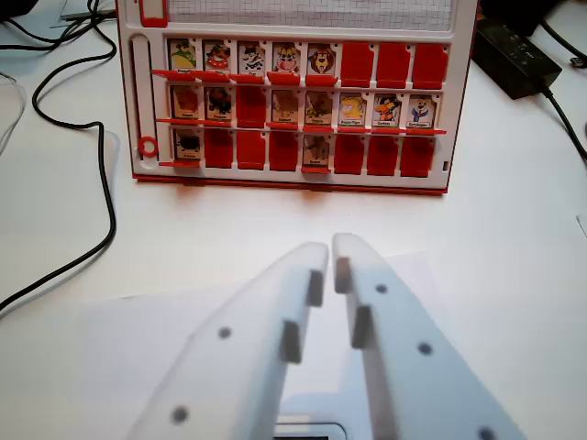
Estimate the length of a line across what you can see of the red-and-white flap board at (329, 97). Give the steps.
Physical size ≈ 30.3 cm
Opposite edges: (126, 97), (462, 97)
Size in the image = 462 - 126 = 336 px
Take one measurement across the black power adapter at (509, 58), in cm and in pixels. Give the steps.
Physical size ≈ 6.0 cm
Opposite edges: (493, 78), (526, 38)
Size in the image = √((526 - 493)² + (78 - 38)²) = 52 px
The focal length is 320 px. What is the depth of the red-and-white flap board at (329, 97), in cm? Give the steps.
Distance from the camera = focal length · physical size / size in the image = 320 · 30.3 / 336 = 28.9 cm
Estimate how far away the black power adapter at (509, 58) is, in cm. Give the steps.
Distance from the camera = focal length · physical size / size in the image = 320 · 6.0 / 52 = 36.9 cm
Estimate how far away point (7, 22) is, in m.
0.47
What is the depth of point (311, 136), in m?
0.30
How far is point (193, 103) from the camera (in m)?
0.29
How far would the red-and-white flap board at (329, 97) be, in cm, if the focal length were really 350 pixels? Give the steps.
Distance from the camera = focal length · physical size / size in the image = 350 · 30.3 / 336 = 31.6 cm
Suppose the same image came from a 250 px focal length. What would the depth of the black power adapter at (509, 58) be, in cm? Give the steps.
Distance from the camera = focal length · physical size / size in the image = 250 · 6.0 / 52 = 28.8 cm
